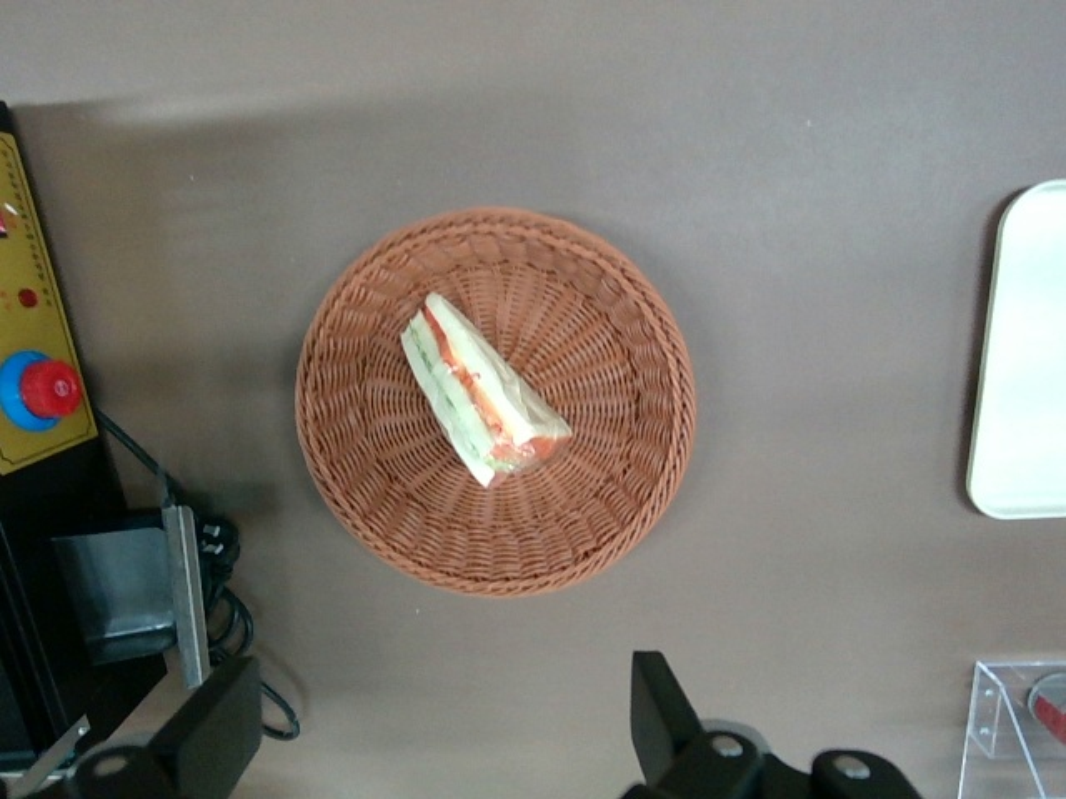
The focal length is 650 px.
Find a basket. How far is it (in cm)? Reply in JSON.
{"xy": [368, 483], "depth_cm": 50.2}
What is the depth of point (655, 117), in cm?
47.9
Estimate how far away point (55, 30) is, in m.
0.475
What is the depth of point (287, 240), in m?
0.503
